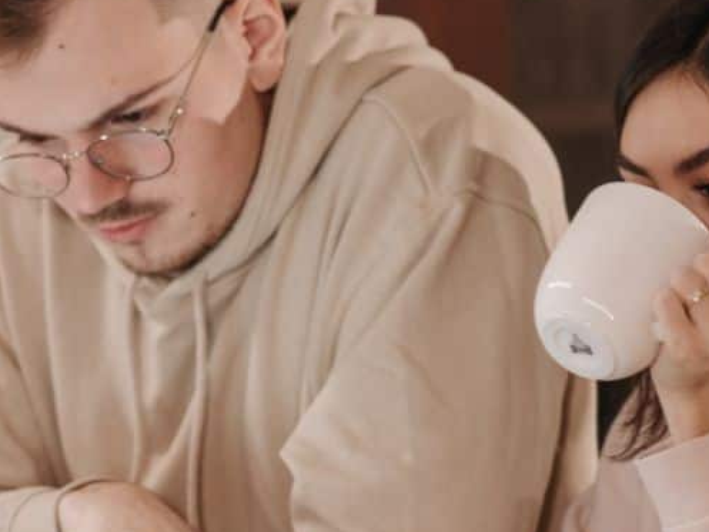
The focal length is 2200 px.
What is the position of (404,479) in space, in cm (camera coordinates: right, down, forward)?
(4, 15, 155)

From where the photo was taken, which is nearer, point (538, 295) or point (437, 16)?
point (538, 295)

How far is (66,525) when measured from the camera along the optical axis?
5.17 ft

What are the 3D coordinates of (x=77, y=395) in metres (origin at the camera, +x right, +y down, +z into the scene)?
(-0.22, 0.10, 1.76)

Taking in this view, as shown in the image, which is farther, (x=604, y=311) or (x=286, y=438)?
(x=286, y=438)

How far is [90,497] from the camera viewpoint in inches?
61.7

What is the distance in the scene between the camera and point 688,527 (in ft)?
4.45

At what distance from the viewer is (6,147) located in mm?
1635

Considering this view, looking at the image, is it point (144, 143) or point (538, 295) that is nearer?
point (538, 295)

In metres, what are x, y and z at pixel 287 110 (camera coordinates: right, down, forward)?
(-0.05, -0.12, 1.69)

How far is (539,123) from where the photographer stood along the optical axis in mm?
3509

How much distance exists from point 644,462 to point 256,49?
509 mm

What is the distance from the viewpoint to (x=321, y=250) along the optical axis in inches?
65.7

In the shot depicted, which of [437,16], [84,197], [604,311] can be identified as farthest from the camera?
[437,16]

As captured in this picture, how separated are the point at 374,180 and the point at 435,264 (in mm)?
96

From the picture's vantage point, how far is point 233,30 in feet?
5.50

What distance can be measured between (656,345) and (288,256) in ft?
1.33

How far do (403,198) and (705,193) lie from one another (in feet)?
0.86

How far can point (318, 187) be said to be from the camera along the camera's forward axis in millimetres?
1688

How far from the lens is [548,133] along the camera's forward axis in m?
3.52

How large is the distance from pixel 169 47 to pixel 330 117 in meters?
0.15

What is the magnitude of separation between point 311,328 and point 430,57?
0.26m

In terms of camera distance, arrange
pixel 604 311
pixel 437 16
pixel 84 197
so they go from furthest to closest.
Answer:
1. pixel 437 16
2. pixel 84 197
3. pixel 604 311
